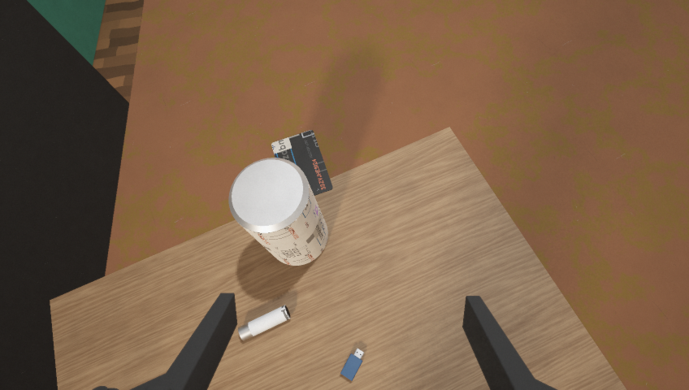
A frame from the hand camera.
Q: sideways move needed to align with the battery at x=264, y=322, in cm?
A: Left by 8.3 centimeters
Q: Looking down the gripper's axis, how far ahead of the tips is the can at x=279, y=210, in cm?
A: 14.2 centimeters
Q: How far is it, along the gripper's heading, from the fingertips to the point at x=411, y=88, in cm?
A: 36.3 centimeters
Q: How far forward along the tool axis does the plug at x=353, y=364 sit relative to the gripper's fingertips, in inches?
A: 6.1 inches
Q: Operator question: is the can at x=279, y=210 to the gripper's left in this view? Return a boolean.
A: True
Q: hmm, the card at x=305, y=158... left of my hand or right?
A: Left
